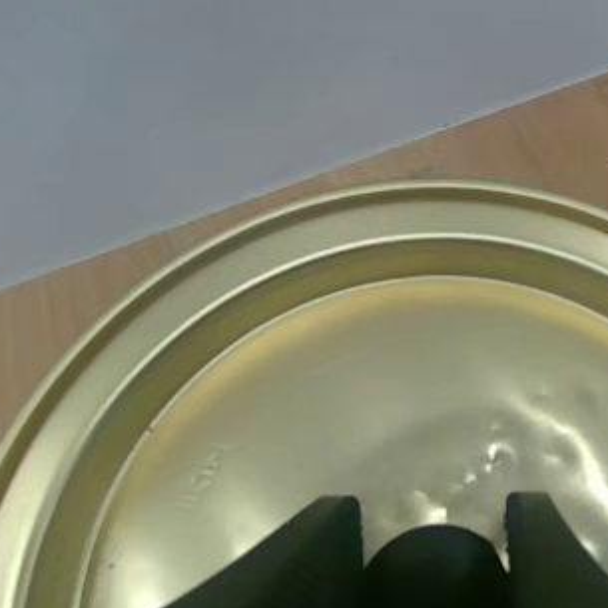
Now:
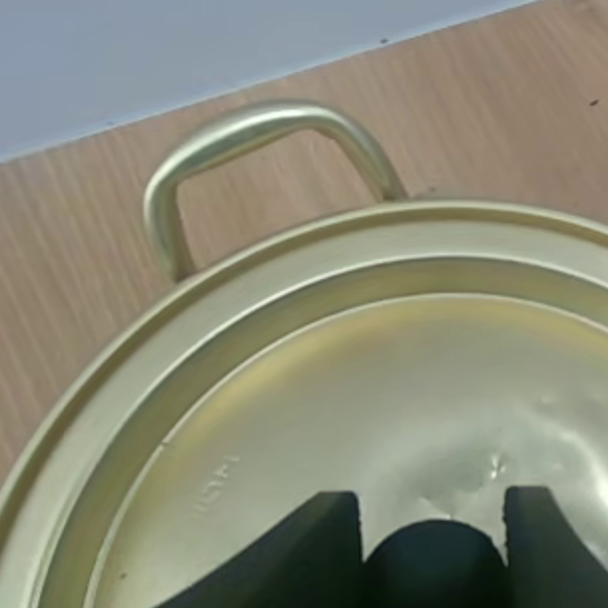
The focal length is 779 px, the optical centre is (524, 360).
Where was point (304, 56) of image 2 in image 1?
[383, 139]
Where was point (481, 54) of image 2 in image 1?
[525, 131]
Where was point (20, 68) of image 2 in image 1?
[175, 162]
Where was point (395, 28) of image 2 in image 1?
[455, 114]
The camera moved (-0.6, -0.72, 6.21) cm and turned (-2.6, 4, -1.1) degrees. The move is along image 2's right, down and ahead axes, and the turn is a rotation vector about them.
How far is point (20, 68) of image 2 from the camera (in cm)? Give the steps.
Match in image 1: (175, 162)
Lens distortion: too large to triangulate
Estimated depth: about 23.7 cm
